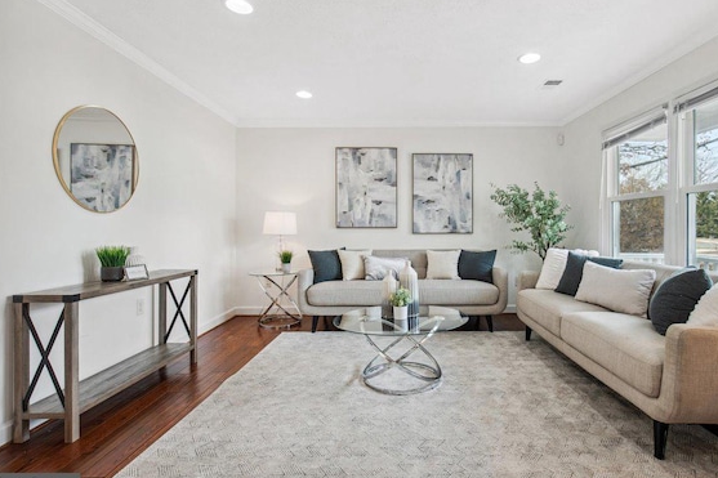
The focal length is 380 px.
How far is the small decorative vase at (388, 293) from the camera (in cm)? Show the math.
Edge pixels: (389, 271), (391, 318)
True span ≈ 35.8 cm
Span in the image = √((391 − 389)² + (318 − 271)²) = 47 px
Depth = focal length × true span / span in the image = 380 × 35.8 / 47 = 289.4 cm
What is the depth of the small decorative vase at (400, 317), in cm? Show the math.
Edge pixels: (401, 305), (402, 332)
True span ≈ 19.5 cm
Span in the image = √((402 − 401)² + (332 − 305)²) = 27 px
Depth = focal length × true span / span in the image = 380 × 19.5 / 27 = 274.4 cm
